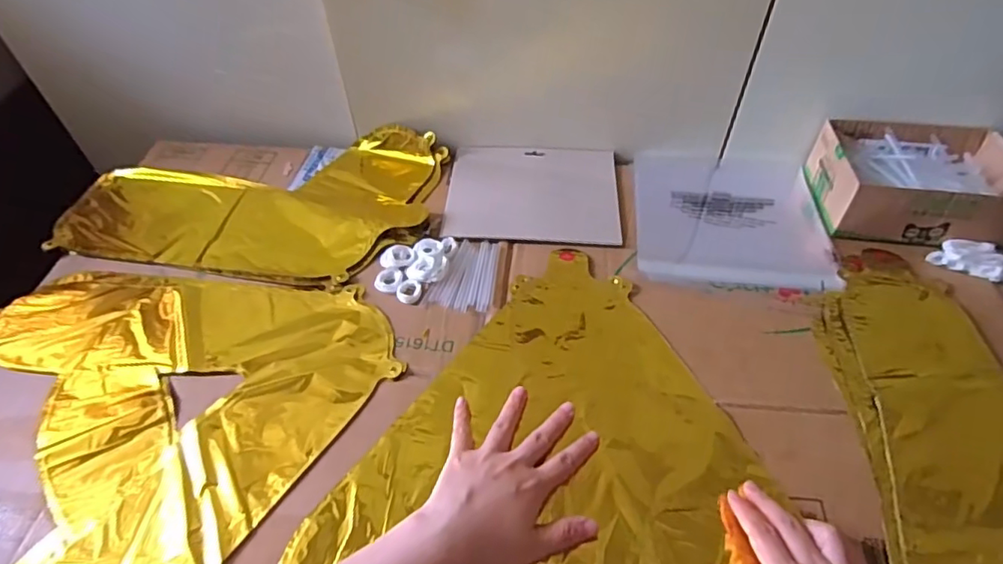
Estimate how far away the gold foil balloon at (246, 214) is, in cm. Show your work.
Edges: (42, 245), (439, 181)
Actual span ≈ 45.9 cm
Span in the image = √((439 − 42)² + (245 − 181)²) = 402 px
Focal length ≈ 570 px
Depth = focal length × actual span ÷ span in the image = 570 × 45.9 ÷ 402 = 65.1 cm
